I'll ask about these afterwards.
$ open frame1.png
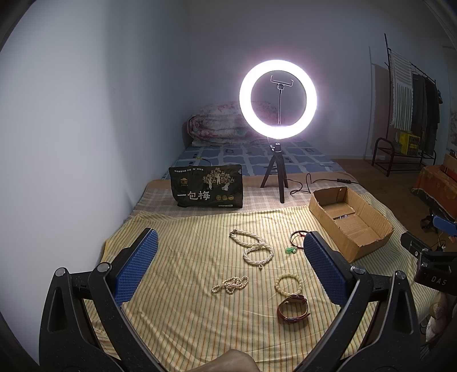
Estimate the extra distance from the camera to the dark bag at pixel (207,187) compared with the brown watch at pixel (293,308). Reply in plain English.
Along the optical axis, the dark bag at pixel (207,187) is offset behind the brown watch at pixel (293,308) by 307 mm.
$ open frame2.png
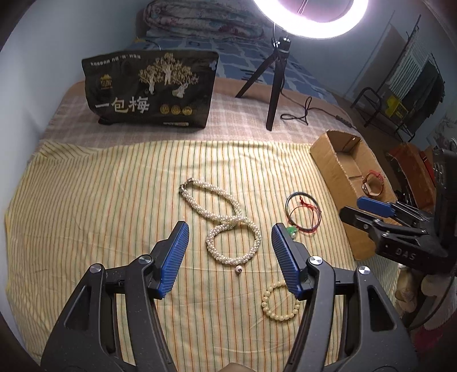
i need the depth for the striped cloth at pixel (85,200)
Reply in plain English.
The image puts the striped cloth at pixel (85,200) at a depth of 194 mm.
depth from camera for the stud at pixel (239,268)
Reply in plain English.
Seen from the camera, the stud at pixel (239,268) lies at a depth of 200 mm.
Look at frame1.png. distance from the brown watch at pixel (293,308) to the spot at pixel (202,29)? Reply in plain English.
A string stretched from the brown watch at pixel (293,308) to the spot at pixel (202,29) would measure 2040 mm.
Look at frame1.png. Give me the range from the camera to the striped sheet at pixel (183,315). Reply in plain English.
The scene depth at the striped sheet at pixel (183,315) is 261 mm.
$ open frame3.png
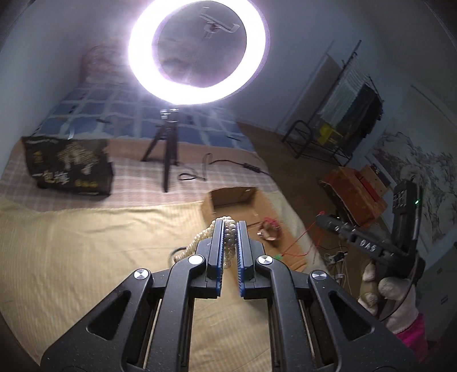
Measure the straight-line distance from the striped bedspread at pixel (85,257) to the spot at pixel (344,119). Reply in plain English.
The real-world distance between the striped bedspread at pixel (85,257) and the spot at pixel (344,119) is approximately 2683 mm.
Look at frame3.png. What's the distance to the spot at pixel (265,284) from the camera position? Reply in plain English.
The spot at pixel (265,284) has a depth from the camera of 68 mm.
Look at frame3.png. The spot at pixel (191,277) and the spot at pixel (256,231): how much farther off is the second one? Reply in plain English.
The distance from the camera to the spot at pixel (256,231) minus the distance to the spot at pixel (191,277) comes out to 385 mm.
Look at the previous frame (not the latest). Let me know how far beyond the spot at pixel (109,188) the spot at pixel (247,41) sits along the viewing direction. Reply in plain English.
Behind the spot at pixel (109,188), at a greater camera distance, sits the spot at pixel (247,41), by 611 mm.
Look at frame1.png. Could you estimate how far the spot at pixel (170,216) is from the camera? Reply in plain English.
The range from the camera to the spot at pixel (170,216) is 548 mm.
